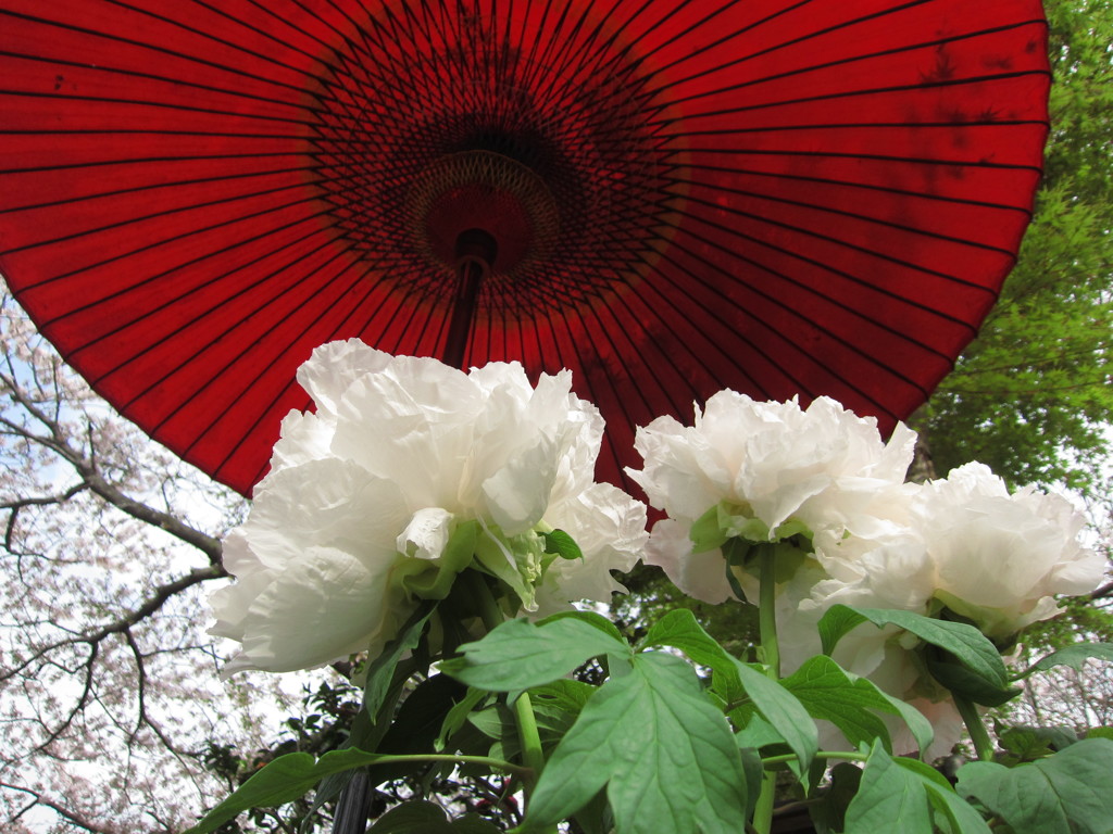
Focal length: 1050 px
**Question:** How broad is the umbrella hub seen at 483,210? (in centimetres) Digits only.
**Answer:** 16.7

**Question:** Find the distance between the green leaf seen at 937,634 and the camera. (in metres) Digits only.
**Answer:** 0.440

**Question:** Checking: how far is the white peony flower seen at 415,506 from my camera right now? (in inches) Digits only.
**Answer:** 18.3

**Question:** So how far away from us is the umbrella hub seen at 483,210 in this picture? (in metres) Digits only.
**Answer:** 1.136

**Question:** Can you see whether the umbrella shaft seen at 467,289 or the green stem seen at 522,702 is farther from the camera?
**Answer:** umbrella shaft

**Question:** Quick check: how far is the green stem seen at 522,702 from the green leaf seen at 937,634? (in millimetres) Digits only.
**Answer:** 176

